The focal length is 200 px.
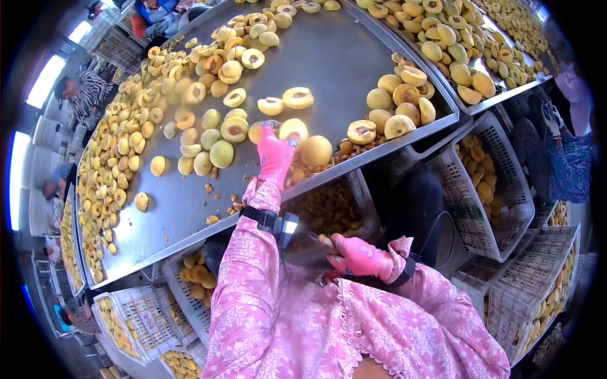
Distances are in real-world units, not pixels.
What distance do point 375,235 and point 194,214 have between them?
1.670 feet

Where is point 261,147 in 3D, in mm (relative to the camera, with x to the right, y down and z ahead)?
(-89, -85, 363)

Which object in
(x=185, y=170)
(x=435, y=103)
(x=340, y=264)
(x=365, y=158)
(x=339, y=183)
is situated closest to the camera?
(x=340, y=264)

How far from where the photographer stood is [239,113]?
18.55 inches

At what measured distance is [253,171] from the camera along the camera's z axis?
460 millimetres

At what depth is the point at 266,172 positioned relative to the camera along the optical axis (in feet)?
1.14

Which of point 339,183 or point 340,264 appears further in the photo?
point 339,183

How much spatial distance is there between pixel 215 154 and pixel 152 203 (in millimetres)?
368

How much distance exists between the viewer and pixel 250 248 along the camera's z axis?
0.953 feet

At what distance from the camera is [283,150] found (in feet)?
1.15

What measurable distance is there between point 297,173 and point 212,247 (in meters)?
0.26

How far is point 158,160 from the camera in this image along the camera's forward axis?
52.5 centimetres

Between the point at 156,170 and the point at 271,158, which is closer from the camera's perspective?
the point at 271,158

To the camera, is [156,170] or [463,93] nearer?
[463,93]

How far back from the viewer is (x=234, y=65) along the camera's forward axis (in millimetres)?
462

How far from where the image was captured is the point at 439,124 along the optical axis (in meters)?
0.35

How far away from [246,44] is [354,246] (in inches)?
28.20

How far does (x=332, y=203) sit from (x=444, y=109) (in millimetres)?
504

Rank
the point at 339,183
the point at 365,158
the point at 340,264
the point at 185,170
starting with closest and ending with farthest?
1. the point at 340,264
2. the point at 365,158
3. the point at 185,170
4. the point at 339,183

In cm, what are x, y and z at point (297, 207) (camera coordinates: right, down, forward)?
(-4.0, 6.3, 75.8)

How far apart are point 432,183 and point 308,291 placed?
349 millimetres

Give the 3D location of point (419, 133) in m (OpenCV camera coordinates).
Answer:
(0.240, -0.124, 0.357)

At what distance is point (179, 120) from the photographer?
0.50 metres
